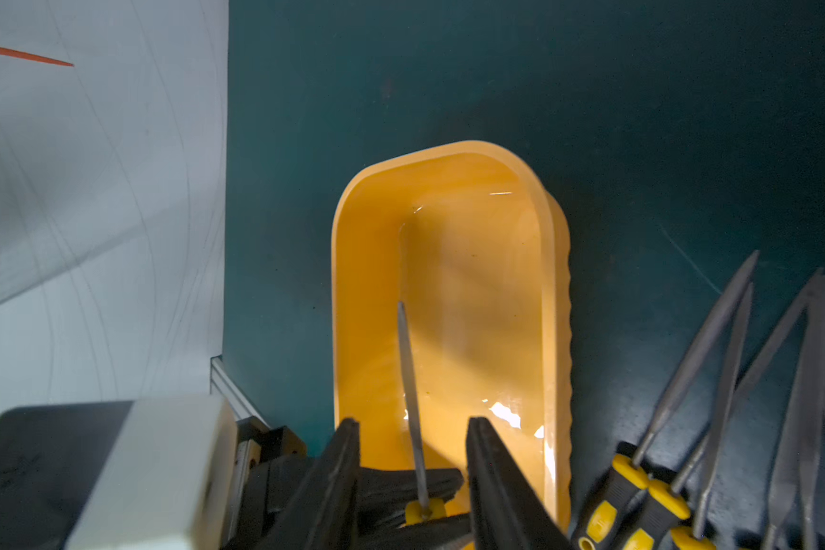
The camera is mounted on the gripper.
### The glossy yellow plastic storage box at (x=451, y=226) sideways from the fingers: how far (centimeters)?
Roughly 4.1 centimeters right for the glossy yellow plastic storage box at (x=451, y=226).

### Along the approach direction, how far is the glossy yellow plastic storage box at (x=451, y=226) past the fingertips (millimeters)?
171 millimeters more.

